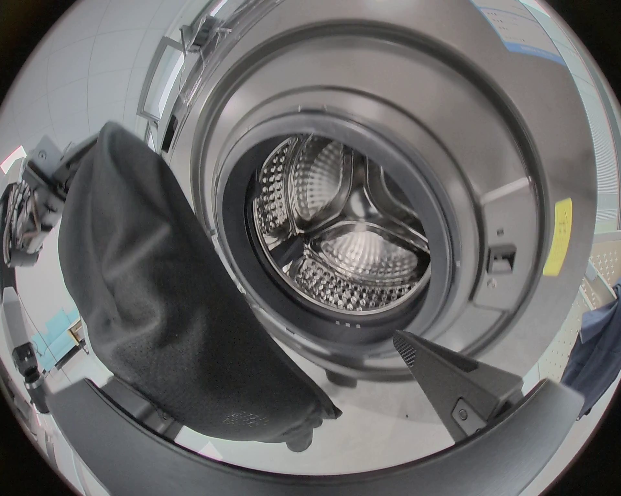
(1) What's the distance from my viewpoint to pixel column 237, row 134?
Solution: About 15.3 cm.
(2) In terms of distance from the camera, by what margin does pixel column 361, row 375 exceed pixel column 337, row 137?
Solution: About 13.0 cm.
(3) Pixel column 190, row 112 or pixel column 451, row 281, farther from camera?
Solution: Pixel column 190, row 112.
